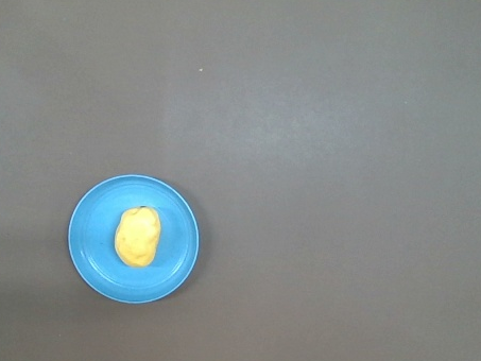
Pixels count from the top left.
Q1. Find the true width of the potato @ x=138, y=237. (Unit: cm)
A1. 6.5 centimetres

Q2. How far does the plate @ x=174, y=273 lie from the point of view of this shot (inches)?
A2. 25.2 inches

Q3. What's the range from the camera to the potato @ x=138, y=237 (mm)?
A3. 596 millimetres

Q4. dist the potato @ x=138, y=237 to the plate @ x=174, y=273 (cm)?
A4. 8.6 centimetres

